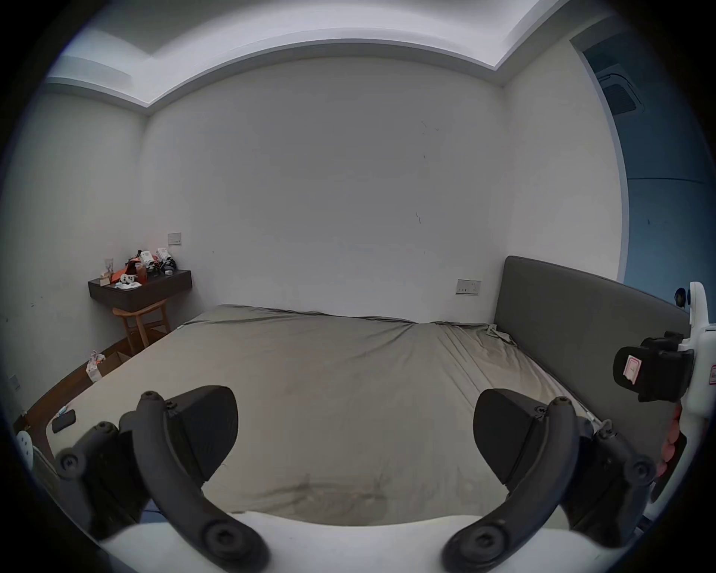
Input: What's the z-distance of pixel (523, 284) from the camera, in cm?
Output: 100.5
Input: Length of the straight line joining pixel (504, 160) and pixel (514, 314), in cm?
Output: 103.7
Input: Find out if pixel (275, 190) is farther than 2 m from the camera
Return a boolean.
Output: false
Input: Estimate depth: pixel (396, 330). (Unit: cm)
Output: 120.7
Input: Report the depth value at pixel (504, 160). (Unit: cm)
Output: 105.2
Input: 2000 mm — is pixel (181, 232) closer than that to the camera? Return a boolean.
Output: true
